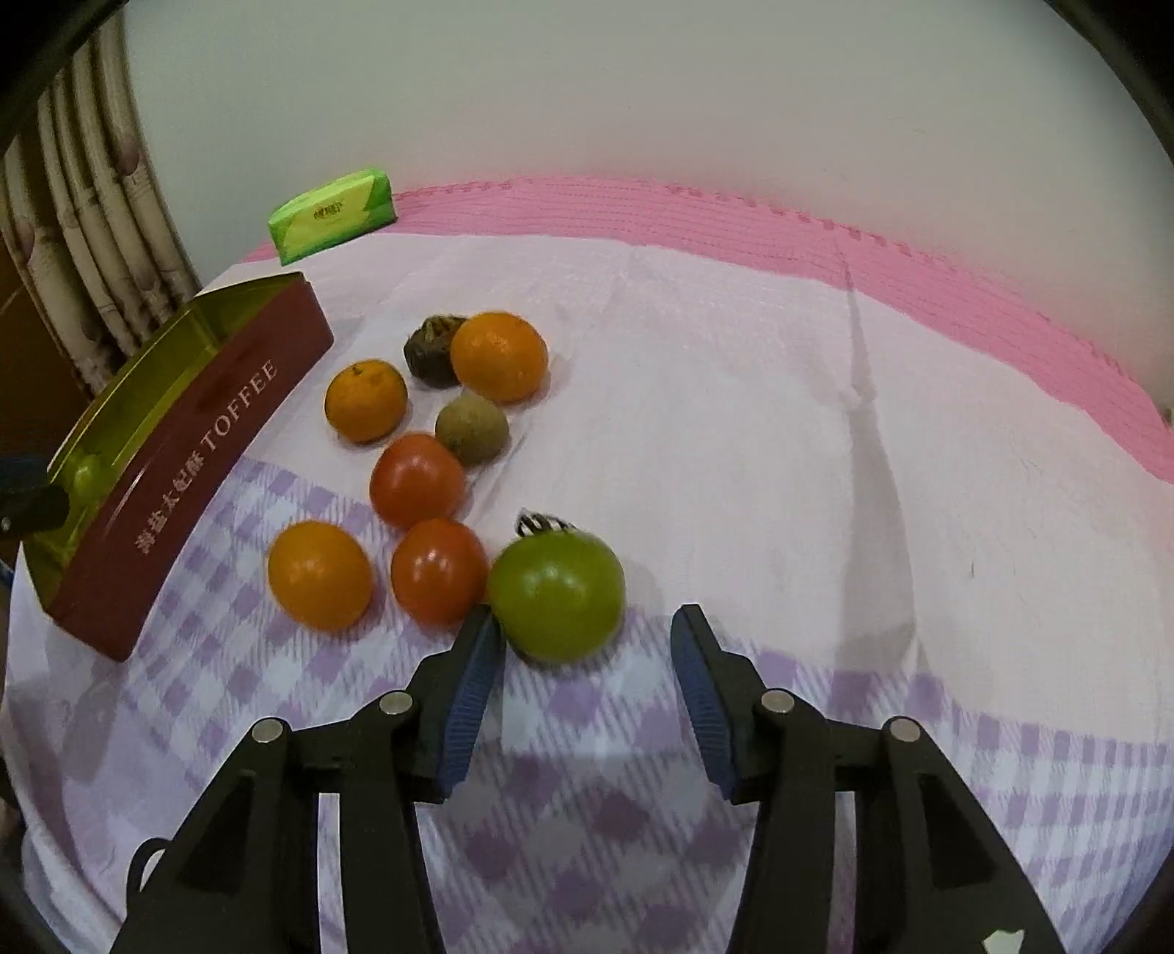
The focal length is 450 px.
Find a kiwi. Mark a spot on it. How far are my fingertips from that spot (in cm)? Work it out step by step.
Where the fingertips would meet: pixel (588, 623), depth ~ 12.9 cm
Kiwi: pixel (472, 428), depth ~ 15.4 cm
Ahead = object depth - fingertip depth = 15.4 - 12.9 = 2.5 cm
Right of the fingertips ~ -4.0 cm
Down from the fingertips ~ -6.1 cm
Total distance = sqrt(ahead**2 + right**2 + down**2) = sqrt(2.5**2 + (-4.0)**2 + (-6.1)**2) = 7.7 cm
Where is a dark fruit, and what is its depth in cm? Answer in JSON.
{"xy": [434, 348], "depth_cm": 18.3}
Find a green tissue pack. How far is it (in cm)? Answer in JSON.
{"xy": [332, 213], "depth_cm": 33.2}
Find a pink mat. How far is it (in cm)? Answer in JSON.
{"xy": [808, 235], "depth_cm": 29.1}
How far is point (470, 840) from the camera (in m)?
0.09
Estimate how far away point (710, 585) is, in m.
0.13
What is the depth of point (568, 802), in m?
0.10
